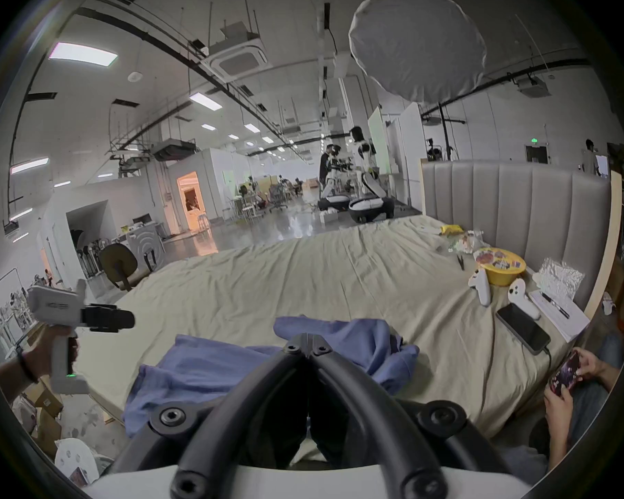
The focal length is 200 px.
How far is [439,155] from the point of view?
12.790 ft

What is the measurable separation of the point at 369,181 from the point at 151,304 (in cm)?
308.7

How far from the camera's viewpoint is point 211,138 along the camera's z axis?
259.26 inches

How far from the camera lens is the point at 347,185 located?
4.412 m

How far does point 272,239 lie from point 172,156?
6072mm

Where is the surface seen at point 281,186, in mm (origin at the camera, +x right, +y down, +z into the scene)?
(-1046, -2193, 6519)

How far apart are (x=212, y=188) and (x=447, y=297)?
7920 mm

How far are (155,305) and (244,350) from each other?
0.608 meters

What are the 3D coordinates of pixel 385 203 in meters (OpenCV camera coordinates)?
(1.141, -0.713, 2.856)

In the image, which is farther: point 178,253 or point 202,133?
point 202,133

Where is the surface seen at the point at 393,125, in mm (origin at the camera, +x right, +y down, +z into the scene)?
(1650, -2487, 3215)

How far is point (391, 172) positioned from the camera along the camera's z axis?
347.3 cm

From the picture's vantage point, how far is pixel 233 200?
6.933 meters

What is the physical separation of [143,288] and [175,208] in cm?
761.4

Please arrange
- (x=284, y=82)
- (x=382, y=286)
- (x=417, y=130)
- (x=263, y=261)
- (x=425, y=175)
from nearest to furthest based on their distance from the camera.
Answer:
(x=382, y=286)
(x=263, y=261)
(x=425, y=175)
(x=417, y=130)
(x=284, y=82)

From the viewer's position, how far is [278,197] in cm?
643.9

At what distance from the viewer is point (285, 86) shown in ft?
19.486

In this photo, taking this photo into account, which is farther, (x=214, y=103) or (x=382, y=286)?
(x=214, y=103)

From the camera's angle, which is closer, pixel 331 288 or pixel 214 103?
pixel 331 288

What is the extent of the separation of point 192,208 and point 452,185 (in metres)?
8.345

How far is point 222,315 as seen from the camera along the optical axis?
558 millimetres

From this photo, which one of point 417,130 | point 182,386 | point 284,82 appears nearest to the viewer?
point 182,386

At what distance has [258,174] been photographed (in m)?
7.499
